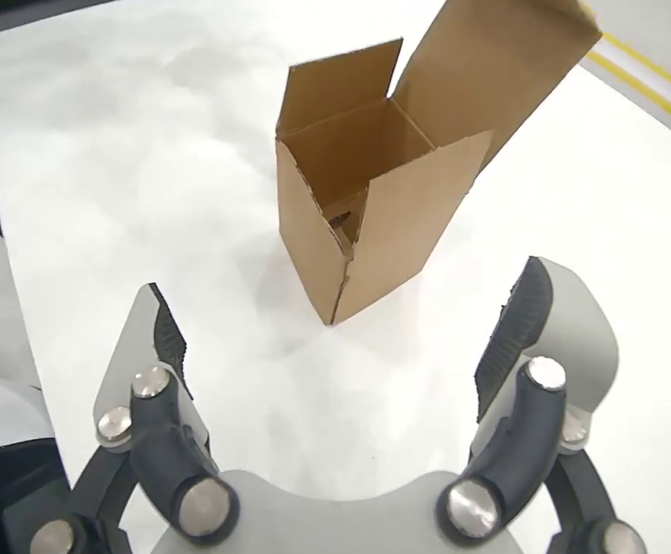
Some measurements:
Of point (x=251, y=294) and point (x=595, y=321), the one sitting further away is point (x=251, y=294).
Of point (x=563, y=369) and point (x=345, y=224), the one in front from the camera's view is point (x=563, y=369).
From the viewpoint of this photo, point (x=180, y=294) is two hundred thirty-five millimetres away.
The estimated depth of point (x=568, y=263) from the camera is two hundred seventy millimetres.
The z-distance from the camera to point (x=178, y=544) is sixty millimetres.
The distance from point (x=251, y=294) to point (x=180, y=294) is forty-four millimetres.
